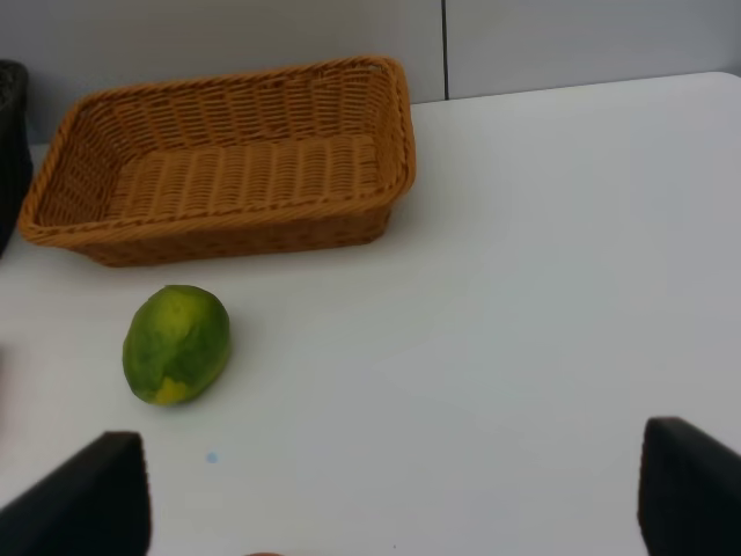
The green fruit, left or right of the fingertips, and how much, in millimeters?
Just about 123 mm to the left.
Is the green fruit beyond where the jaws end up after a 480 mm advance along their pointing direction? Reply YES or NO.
NO
